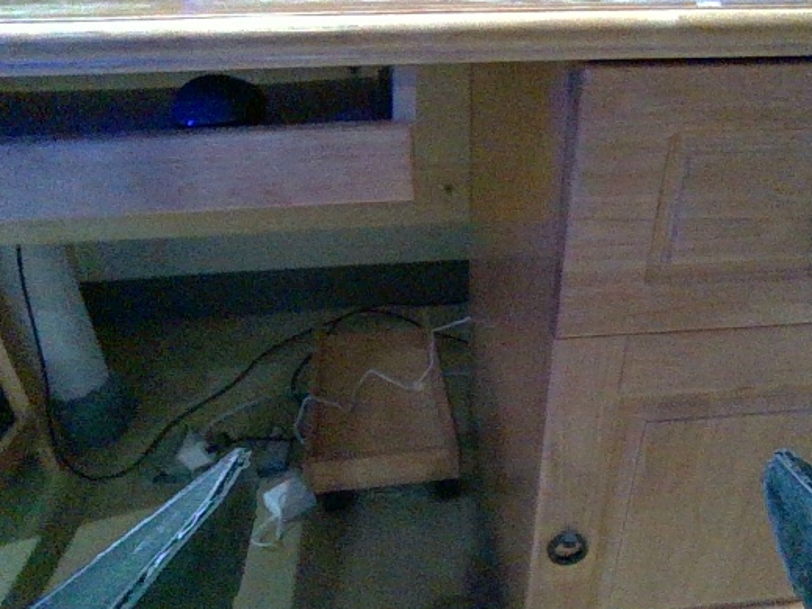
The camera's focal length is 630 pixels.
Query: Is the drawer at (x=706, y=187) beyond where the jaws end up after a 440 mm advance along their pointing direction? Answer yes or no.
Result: No
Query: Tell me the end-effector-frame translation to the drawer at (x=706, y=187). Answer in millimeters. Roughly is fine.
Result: Go 159 mm to the right, 53 mm down and 334 mm forward.
